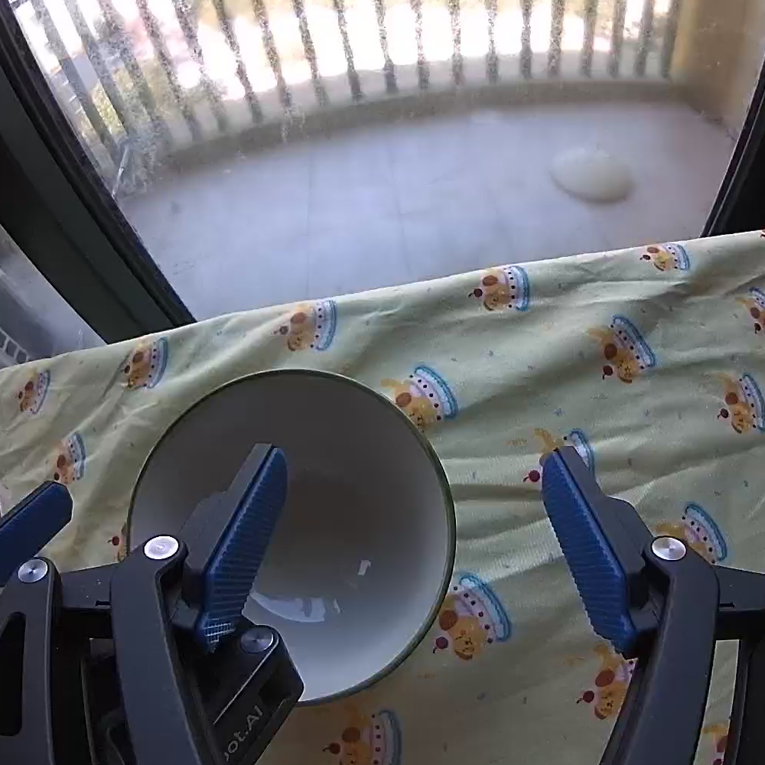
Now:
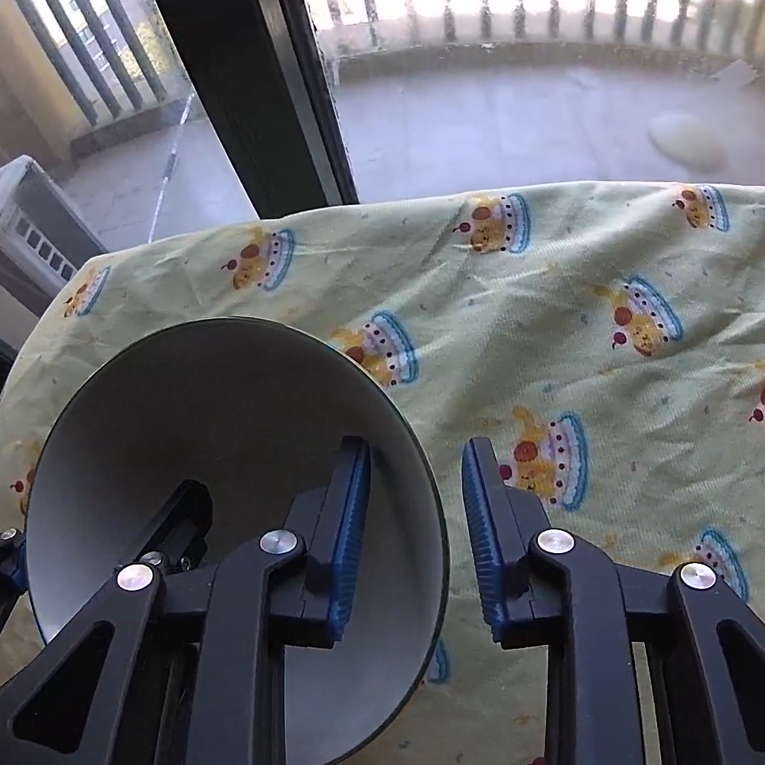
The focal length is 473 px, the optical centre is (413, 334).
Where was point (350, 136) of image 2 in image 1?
[157, 256]
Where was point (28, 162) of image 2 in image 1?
out of view
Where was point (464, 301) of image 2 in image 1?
[113, 426]
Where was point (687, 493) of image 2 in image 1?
hidden
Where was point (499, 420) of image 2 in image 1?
[115, 508]
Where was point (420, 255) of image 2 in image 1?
[100, 391]
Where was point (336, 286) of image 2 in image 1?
[60, 413]
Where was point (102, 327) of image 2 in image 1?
out of view
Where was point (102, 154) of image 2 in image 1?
hidden
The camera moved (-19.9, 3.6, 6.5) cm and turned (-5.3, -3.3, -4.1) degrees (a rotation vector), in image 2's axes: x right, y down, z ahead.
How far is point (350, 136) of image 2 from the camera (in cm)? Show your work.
Same point in image 1: (157, 256)
Lens distortion: too large to triangulate
Estimated depth ≈ 42.3 cm
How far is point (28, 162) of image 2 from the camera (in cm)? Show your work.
Same point in image 1: out of view, so can't triangulate
Estimated depth ≈ 89.1 cm
